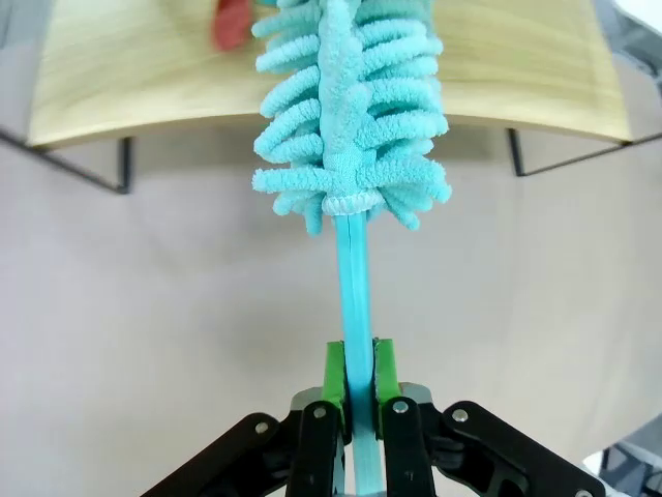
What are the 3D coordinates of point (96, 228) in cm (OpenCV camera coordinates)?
(-21.8, -2.5, 29.6)

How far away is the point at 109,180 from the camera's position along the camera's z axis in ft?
0.977

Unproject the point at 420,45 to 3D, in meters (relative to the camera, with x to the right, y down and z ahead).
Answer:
(0.029, -0.071, 0.112)

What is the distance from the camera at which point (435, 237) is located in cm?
35.6

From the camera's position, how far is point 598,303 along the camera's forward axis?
1.317 feet

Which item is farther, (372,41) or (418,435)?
(372,41)

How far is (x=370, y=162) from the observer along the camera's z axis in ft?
0.380

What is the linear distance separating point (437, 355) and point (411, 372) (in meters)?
0.031

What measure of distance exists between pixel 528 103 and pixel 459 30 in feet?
0.196

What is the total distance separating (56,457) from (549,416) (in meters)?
0.580

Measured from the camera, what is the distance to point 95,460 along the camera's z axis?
0.954ft

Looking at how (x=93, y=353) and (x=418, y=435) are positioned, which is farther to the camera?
(x=93, y=353)

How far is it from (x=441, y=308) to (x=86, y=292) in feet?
1.116

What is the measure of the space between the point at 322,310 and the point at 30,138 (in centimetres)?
26.6

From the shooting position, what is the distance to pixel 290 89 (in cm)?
11.5

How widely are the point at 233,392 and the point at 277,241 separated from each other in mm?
144

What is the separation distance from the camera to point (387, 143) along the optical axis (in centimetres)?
11.6

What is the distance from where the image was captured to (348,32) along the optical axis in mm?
103

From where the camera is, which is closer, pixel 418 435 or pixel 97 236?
pixel 418 435

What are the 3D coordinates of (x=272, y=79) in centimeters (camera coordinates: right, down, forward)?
(-3.0, -8.5, 16.6)

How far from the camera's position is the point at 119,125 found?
0.153m

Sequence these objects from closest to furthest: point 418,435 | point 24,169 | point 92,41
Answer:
point 418,435 < point 92,41 < point 24,169

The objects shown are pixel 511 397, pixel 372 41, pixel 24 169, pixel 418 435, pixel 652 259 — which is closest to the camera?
pixel 418 435
